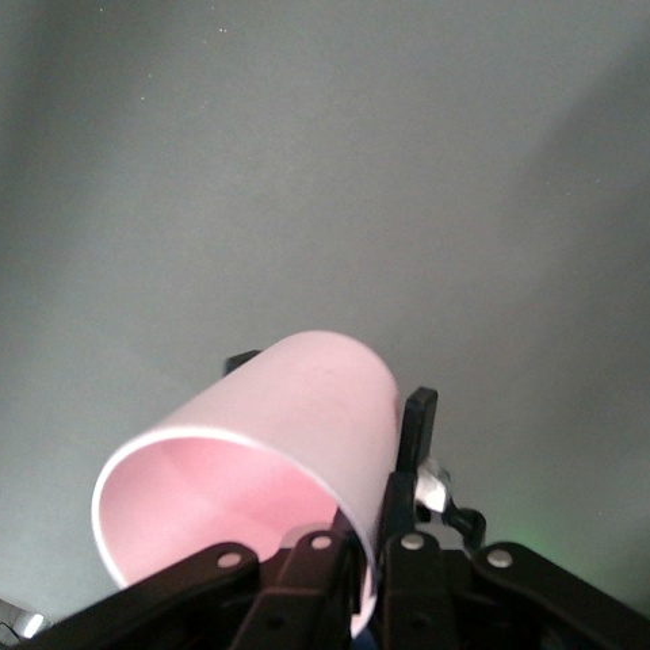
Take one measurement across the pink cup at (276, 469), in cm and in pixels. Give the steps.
Real size ≈ 7.2 cm
Endpoints: (130, 440), (383, 491)
Size in the image = sqrt((383 - 130)^2 + (491 - 440)^2) = 258 px
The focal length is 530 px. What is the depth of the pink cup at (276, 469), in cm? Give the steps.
Distance = focal length * real size / size in the image = 530 * 7.2 / 258 = 14.8 cm
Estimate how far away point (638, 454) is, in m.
0.61
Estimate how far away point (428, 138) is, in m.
0.47
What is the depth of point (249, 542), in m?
0.18
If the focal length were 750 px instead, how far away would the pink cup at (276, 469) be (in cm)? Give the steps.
Distance = focal length * real size / size in the image = 750 * 7.2 / 258 = 20.9 cm
